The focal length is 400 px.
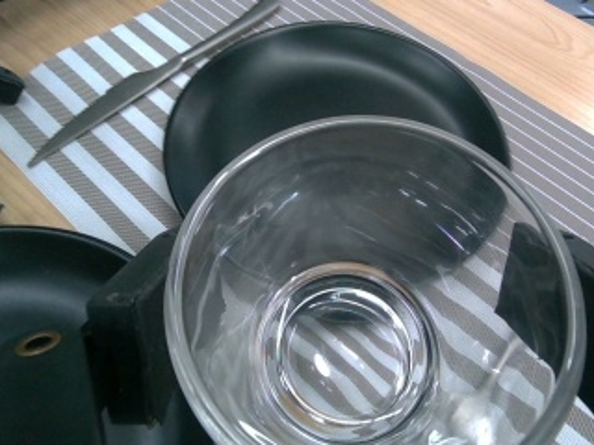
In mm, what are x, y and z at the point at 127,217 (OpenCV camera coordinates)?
(-102, -3, 251)

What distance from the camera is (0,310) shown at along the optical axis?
207mm

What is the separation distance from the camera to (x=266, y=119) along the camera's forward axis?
277 mm

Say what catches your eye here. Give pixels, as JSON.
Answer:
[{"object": "glass", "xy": [368, 286]}]

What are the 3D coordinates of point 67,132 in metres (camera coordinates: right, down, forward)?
(-0.153, -0.060, 0.279)

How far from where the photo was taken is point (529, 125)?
290 mm

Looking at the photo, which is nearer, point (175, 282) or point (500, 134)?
point (175, 282)

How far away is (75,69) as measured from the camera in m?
0.308

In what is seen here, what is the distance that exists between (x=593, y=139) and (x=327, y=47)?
21.0 centimetres

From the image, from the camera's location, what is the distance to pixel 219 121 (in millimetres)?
271

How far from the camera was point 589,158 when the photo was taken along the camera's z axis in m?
0.276

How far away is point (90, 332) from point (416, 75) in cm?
27.8

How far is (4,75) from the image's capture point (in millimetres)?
273

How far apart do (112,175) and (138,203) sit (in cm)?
2.8

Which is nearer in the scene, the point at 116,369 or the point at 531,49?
the point at 116,369

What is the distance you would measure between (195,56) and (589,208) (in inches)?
11.92

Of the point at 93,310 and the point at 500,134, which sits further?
the point at 500,134

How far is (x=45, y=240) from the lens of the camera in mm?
207
